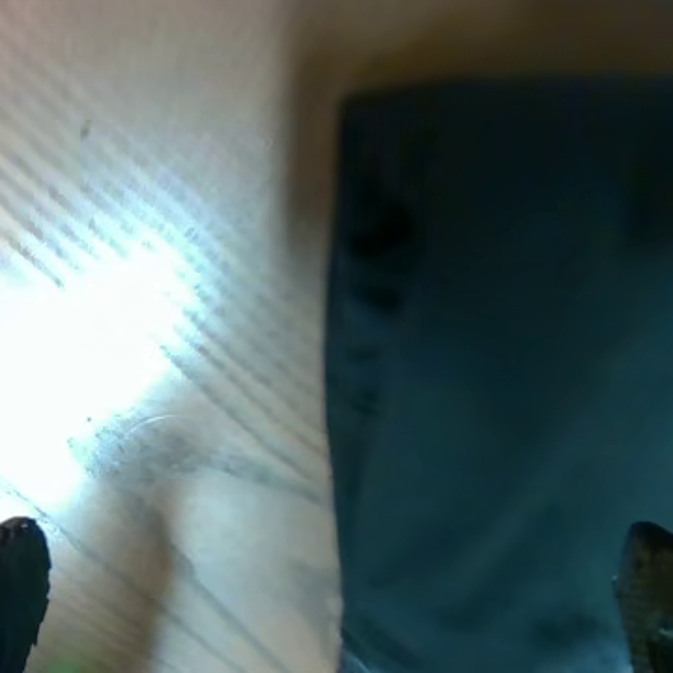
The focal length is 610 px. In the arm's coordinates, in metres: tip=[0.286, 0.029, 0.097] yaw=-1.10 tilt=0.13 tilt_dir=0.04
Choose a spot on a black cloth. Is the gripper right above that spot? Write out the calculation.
Black cloth: at (621, 346)
Where the gripper would land: (304, 333)
Gap right in the image ≈ 0.102 m
Gap up in the image ≈ -0.003 m
Image right, in the arm's axes = (cos(yaw), sin(yaw)) = (cos(-1.10), sin(-1.10)) = (0.454, -0.891)
Image up, in the arm's axes = (-sin(yaw), cos(yaw)) = (0.891, 0.454)
Move = gap right × image right + gap up × image up = 0.102 × (0.454, -0.891) + (-0.003) × (0.891, 0.454) = (0.044, -0.092) m
Goal = tip + move = (0.286, 0.029) + (0.044, -0.092) = (0.330, -0.063) m
Length of the move = √(0.044² + (-0.092)²) = 0.102 m
Lined up (within 0.02 m)? 0.102 ≥ 0.02, so no
